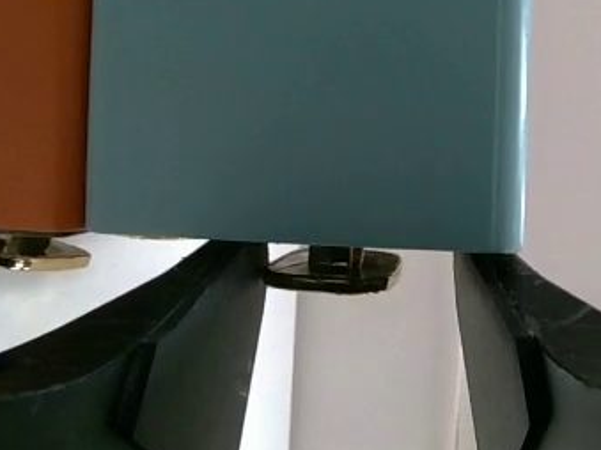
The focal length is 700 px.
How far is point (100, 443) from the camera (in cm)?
6.5
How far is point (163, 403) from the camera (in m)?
0.083
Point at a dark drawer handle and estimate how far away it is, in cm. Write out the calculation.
Location: (328, 266)
Edges: (269, 264), (396, 275)
Size in the image = √((396 − 269)² + (275 − 264)²) = 127 px
True size ≈ 2.5 cm
Distance from the camera = focal length × true size ÷ size in the image = 700 × 2.5 ÷ 127 = 13.8 cm
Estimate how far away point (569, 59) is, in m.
0.583
